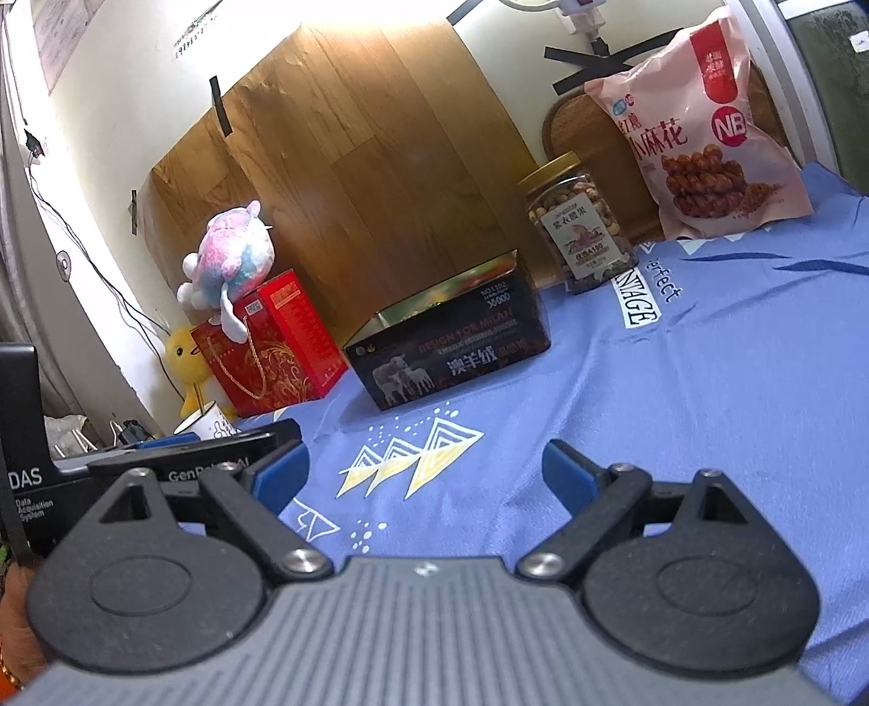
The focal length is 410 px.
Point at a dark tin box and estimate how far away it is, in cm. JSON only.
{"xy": [478, 322], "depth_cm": 38.3}
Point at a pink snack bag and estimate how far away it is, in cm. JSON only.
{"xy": [716, 175], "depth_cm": 31.4}
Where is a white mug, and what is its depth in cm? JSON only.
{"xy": [209, 422], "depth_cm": 55.0}
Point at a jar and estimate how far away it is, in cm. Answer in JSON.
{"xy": [568, 209], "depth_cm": 42.4}
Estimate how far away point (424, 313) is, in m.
0.391
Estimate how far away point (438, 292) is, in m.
0.517
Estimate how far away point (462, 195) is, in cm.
54.3
